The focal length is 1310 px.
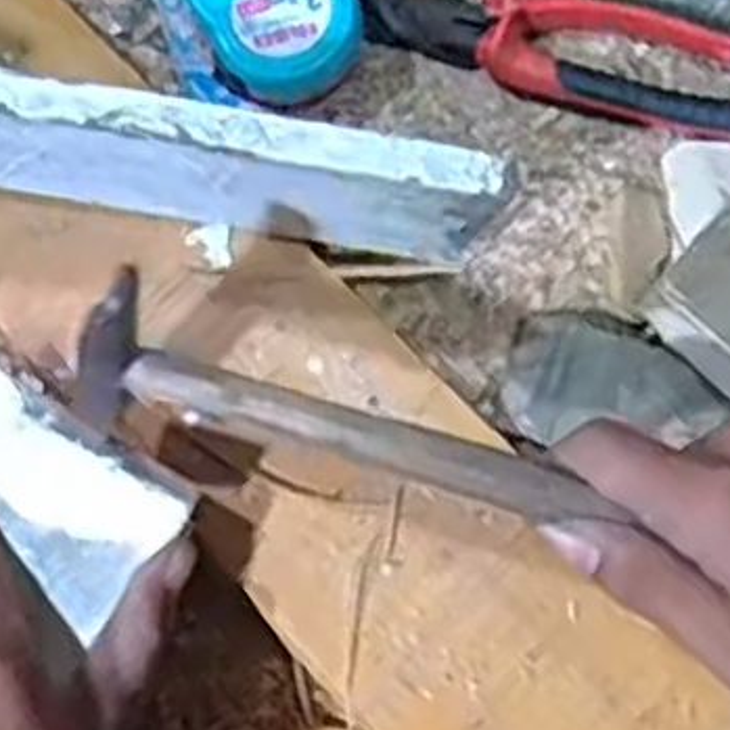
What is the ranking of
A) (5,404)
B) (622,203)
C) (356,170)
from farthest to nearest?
(622,203), (5,404), (356,170)

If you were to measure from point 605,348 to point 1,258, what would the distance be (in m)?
0.22

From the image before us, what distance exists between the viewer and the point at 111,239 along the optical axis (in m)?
0.47

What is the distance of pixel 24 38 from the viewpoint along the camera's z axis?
481 mm

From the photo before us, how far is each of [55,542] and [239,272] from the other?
116 millimetres

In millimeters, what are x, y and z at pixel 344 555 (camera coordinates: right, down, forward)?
(-7, 64, 447)

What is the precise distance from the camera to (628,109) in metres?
0.51

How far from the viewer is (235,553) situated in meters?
0.45

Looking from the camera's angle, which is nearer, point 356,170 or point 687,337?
point 356,170

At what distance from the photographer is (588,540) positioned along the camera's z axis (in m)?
0.39

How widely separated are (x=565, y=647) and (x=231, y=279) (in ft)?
0.56

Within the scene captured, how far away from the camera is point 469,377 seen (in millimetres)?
491

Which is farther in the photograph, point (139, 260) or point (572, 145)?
point (572, 145)

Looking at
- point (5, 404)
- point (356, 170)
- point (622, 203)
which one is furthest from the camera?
point (622, 203)

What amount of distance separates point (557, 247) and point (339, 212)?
10.5cm

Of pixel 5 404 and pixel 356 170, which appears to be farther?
pixel 5 404

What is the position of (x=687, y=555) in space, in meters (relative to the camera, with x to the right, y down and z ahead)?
(0.088, 0.052, 0.372)

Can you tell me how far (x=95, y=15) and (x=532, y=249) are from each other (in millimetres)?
199

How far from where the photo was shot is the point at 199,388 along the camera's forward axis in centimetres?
39.4

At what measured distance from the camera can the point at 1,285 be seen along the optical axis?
459 millimetres

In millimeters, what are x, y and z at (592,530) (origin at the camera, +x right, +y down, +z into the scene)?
(65, 47, 388)

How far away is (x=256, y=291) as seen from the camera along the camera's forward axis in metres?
0.47

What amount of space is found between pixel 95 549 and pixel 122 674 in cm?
4.3
